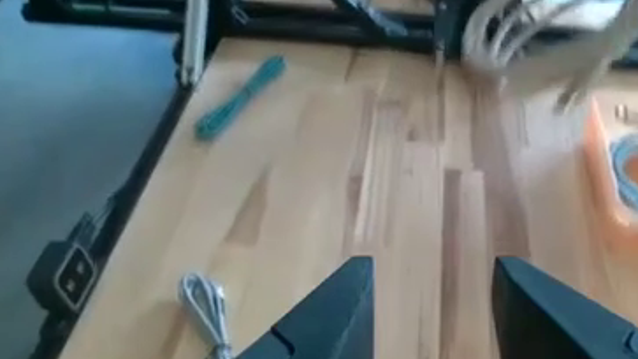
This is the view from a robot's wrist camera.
depth at pixel (125, 118) (mm) ... 2079
pixel (336, 41) vs pixel (9, 183) closest ... pixel (336, 41)
distance pixel (125, 118) to pixel (21, 329) (mm) ... 816
pixel (329, 197) depth from viewpoint (mm) ... 608
pixel (276, 67) vs pixel (405, 293) farther ... pixel (276, 67)
range pixel (329, 197) to pixel (336, 41) (mm) ... 291
